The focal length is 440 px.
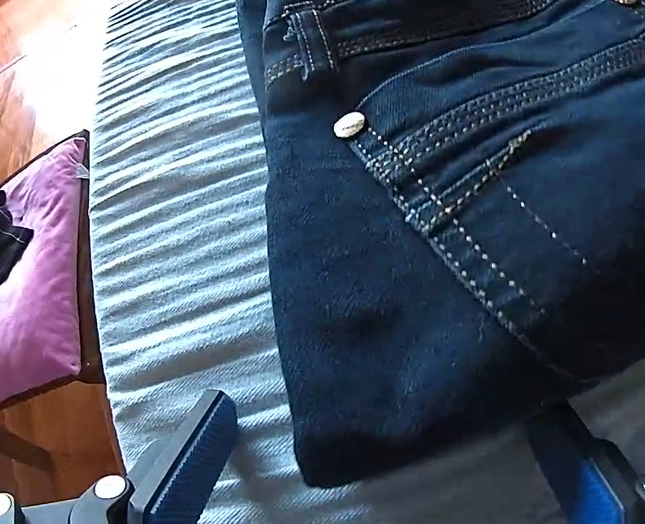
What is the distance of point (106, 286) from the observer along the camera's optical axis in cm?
13.1

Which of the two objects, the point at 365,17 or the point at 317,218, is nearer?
the point at 317,218

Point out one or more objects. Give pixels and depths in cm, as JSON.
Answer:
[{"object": "white bedspread", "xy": [169, 149], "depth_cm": 15.8}, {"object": "purple cushion", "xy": [21, 278], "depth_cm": 52.7}]

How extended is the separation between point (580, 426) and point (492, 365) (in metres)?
0.030

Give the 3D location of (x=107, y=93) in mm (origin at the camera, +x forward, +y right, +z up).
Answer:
(186, -107, 82)

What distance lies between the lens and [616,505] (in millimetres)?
56

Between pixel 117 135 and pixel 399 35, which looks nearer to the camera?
pixel 399 35

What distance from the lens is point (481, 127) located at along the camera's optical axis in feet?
0.330

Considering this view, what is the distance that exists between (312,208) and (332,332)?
0.109 feet

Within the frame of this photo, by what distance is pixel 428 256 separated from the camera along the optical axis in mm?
93

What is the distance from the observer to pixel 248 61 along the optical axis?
0.175 metres

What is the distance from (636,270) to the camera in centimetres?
7.3

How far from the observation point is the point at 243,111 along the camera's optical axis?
0.163 meters

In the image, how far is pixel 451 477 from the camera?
3.65 inches

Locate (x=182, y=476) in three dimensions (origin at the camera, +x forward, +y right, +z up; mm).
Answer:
(78, -29, -42)

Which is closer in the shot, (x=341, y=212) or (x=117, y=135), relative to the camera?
(x=341, y=212)

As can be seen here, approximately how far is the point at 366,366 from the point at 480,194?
0.148 feet

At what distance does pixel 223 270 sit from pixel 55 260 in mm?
537
